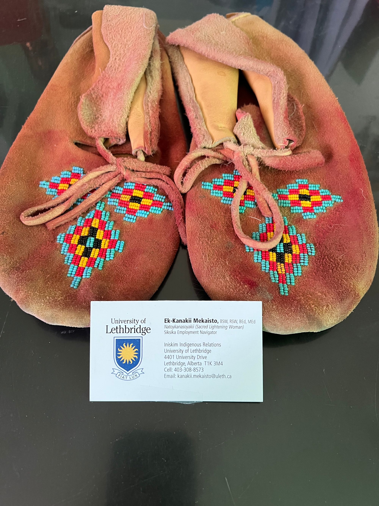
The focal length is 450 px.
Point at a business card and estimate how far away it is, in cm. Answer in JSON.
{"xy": [176, 350], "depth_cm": 23.1}
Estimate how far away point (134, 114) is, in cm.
26.9
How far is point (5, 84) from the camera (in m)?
0.341
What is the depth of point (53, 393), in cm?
25.1
